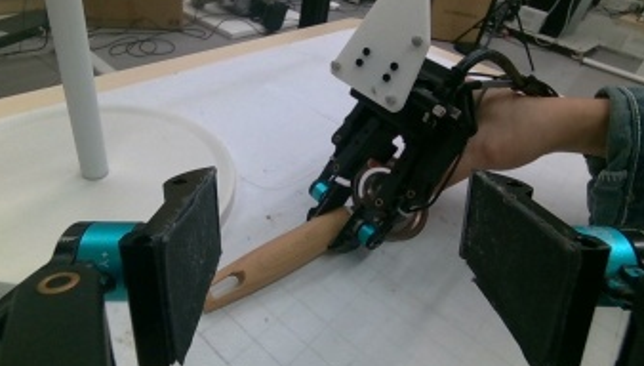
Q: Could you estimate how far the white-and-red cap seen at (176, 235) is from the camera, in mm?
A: I don't see a white-and-red cap.
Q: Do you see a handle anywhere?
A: Yes
